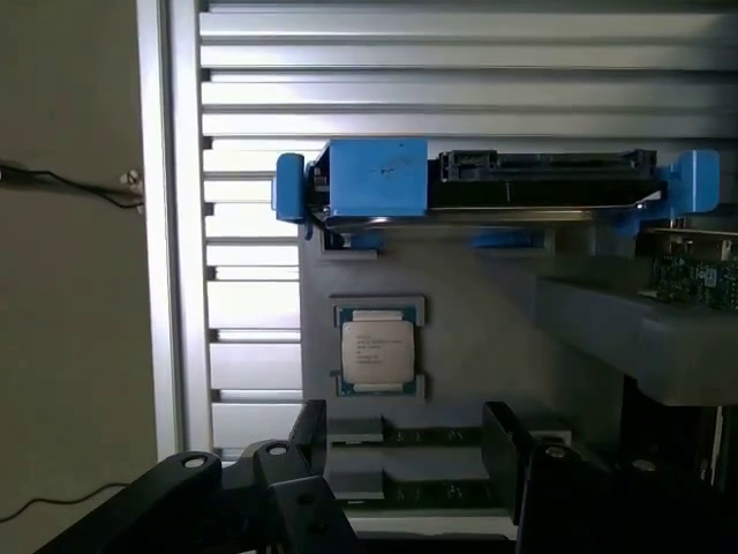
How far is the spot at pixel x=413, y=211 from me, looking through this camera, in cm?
11.7 cm
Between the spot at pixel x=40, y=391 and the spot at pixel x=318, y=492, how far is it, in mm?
1363 mm
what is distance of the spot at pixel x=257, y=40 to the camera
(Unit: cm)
26.6 cm
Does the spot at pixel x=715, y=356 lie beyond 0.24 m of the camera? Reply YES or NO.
NO
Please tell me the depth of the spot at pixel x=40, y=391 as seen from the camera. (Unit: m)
1.143 m
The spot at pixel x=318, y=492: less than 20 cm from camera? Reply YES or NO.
YES
